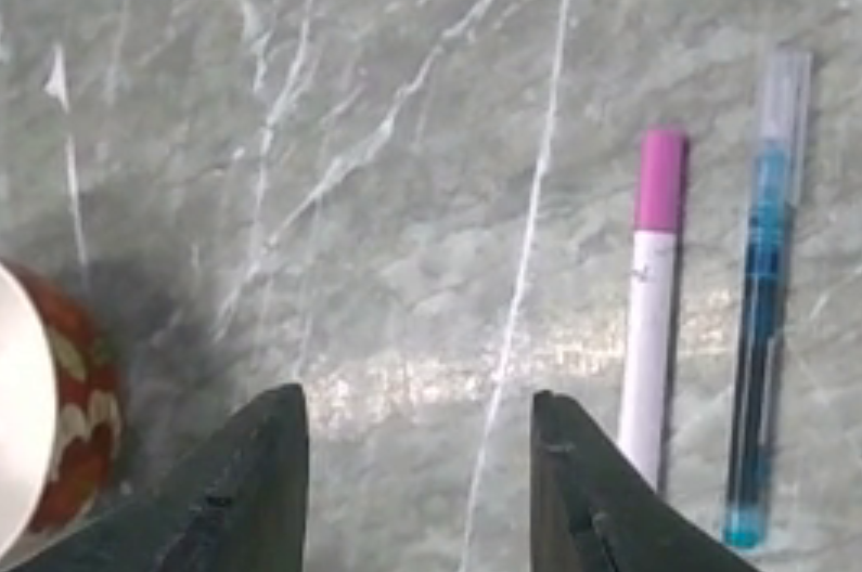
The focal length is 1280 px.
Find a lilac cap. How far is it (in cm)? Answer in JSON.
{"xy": [661, 193], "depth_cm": 37.5}
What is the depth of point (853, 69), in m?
0.359
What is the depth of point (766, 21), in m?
0.372
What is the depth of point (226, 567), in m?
0.107
